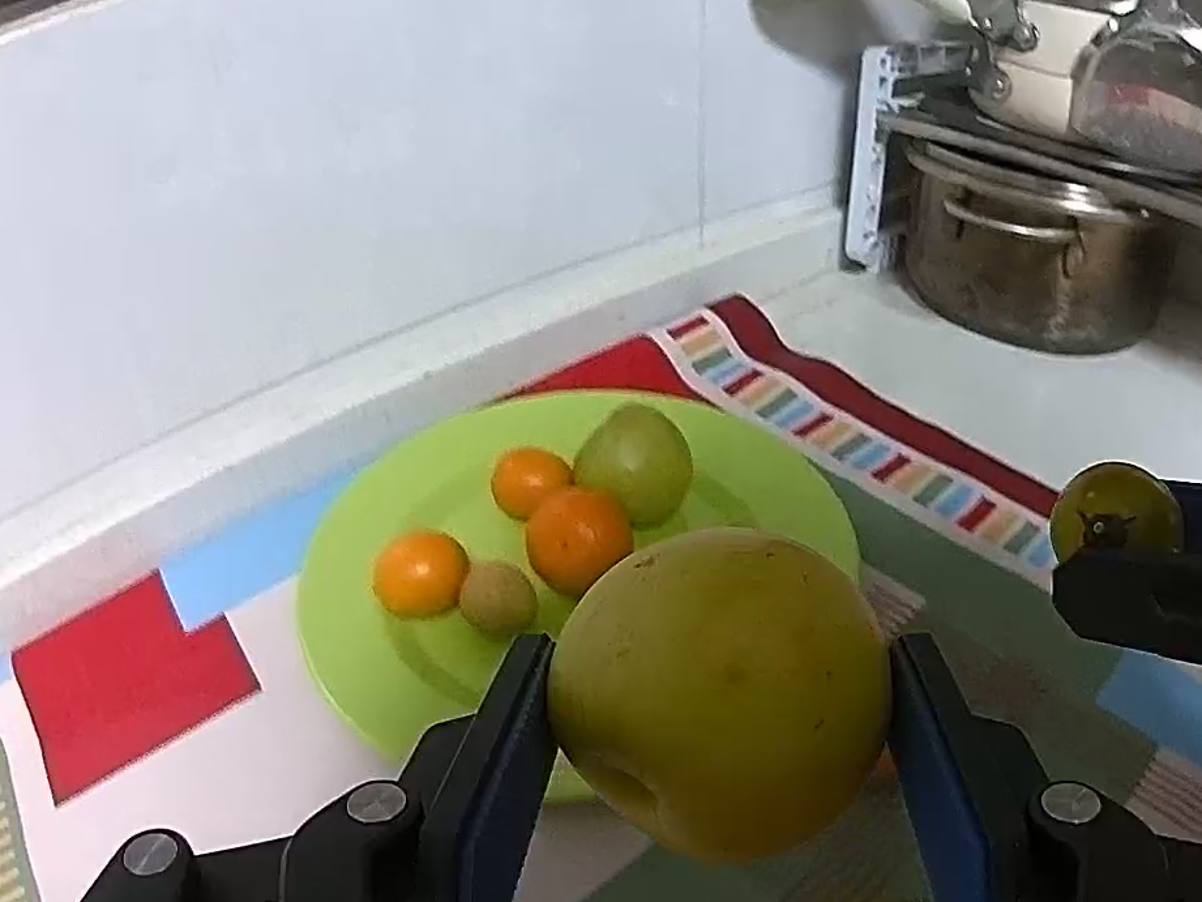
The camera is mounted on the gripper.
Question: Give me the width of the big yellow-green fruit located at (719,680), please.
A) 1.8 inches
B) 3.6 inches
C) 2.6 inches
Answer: A) 1.8 inches

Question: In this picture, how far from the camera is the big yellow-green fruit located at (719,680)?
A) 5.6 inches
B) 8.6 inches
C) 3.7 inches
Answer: C) 3.7 inches

